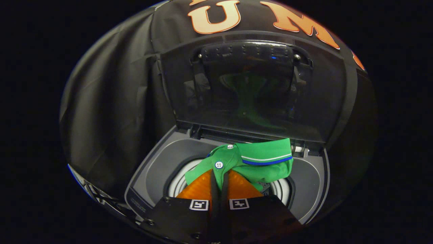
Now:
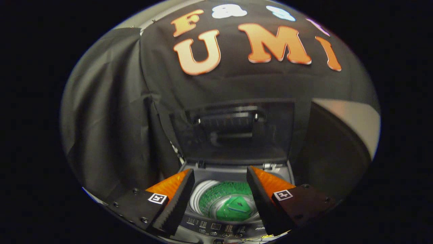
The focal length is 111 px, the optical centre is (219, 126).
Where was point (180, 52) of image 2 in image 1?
[194, 16]
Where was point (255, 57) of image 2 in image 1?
[281, 26]
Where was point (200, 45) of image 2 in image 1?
[218, 9]
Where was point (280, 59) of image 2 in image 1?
[309, 34]
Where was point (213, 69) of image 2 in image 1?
[230, 28]
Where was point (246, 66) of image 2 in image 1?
[271, 29]
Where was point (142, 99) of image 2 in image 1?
[144, 58]
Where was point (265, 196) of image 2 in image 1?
on the gripper
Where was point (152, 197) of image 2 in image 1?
on the gripper
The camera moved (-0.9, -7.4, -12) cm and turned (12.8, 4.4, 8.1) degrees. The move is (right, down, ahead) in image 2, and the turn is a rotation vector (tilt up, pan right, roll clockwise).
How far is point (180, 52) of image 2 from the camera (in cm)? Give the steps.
Same point in image 1: (194, 16)
Lens distortion: too large to triangulate
Depth by eye ≈ 50.5 cm
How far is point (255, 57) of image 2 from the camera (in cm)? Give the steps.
Same point in image 1: (281, 26)
Lens distortion: too large to triangulate
Depth by eye ≈ 42.2 cm
